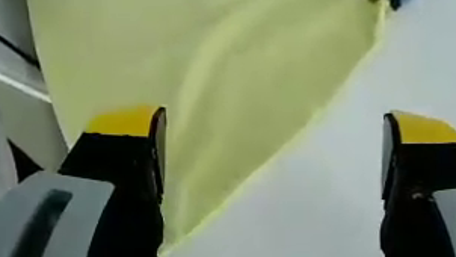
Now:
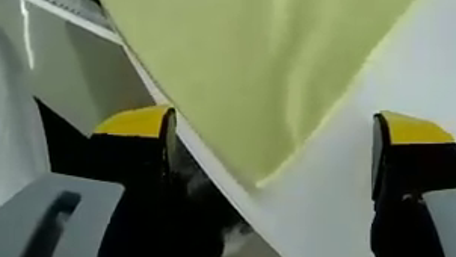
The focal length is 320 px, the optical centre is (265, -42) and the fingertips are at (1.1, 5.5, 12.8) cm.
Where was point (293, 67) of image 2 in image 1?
[183, 177]
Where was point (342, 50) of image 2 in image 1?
[227, 168]
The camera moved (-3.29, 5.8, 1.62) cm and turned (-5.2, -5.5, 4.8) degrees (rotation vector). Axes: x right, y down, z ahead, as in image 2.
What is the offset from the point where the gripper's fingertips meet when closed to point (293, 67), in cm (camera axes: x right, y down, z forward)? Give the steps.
In image 1: (183, 177)
Lens distortion: too large to triangulate
Depth by eye: about 14.0 cm
Right of the camera: about 1.3 cm
Down from the camera: about 5.0 cm
From the fingertips = (right, down, depth) - fingertips = (1.3, 5.0, 14.0) - (1.1, 5.5, 12.8) = (0.2, -0.5, 1.2) cm
Between the fingers? maybe
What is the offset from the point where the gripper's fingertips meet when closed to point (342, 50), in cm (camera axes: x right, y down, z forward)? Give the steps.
In image 1: (227, 168)
Lens distortion: too large to triangulate
Depth by eye: about 14.3 cm
Right of the camera: about 3.6 cm
Down from the camera: about 4.3 cm
From the fingertips = (right, down, depth) - fingertips = (3.6, 4.3, 14.3) - (1.1, 5.5, 12.8) = (2.5, -1.2, 1.5) cm
Between the fingers? no
